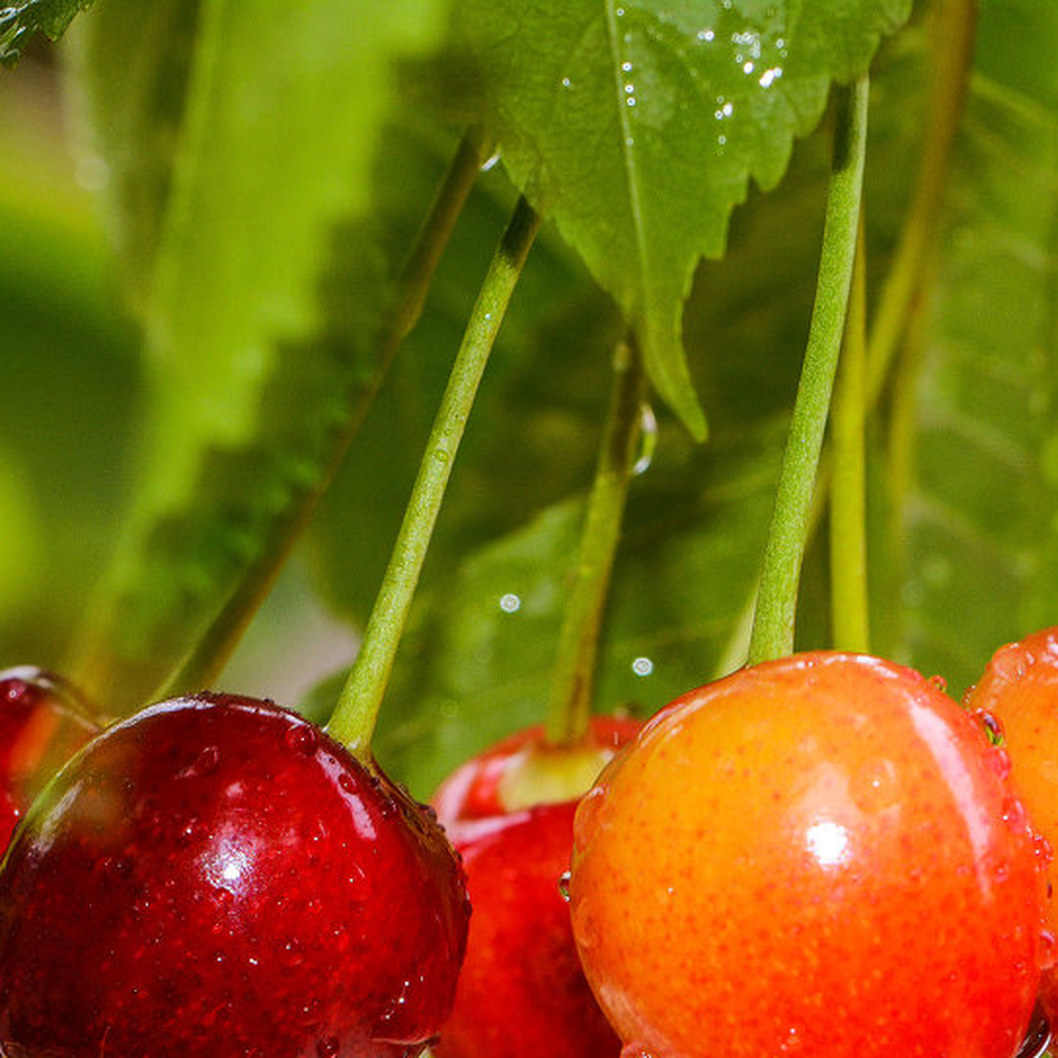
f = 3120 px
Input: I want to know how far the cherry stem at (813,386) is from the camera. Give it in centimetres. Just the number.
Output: 14.3
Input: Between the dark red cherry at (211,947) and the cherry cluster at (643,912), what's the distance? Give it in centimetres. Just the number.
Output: 2.0
